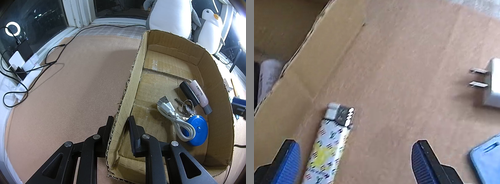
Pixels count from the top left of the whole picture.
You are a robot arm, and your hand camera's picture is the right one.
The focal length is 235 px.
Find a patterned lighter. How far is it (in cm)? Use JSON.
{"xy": [325, 158], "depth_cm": 16.3}
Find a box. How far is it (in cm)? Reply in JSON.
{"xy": [293, 78], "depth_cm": 14.7}
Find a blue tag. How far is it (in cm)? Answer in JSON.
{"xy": [496, 167], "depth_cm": 14.3}
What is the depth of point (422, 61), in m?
0.198
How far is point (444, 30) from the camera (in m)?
0.209
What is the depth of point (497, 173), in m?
0.141
